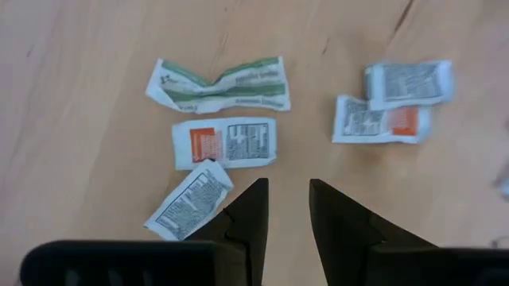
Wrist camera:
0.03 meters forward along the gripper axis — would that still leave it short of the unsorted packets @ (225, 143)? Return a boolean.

True

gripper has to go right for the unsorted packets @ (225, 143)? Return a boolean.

False

